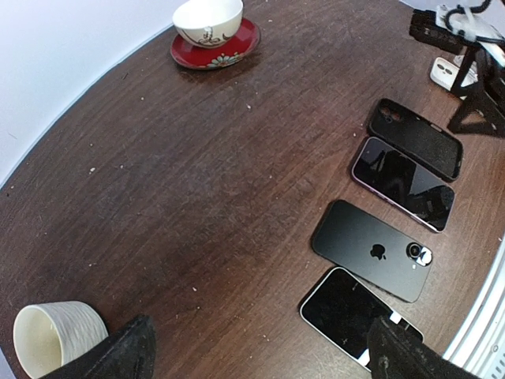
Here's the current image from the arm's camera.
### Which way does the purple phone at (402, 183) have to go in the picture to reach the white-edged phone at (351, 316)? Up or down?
Down.

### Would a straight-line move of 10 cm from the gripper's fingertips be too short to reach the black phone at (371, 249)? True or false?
True.

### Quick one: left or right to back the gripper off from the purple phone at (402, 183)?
Left.

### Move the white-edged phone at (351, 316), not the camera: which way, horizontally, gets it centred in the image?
Left.

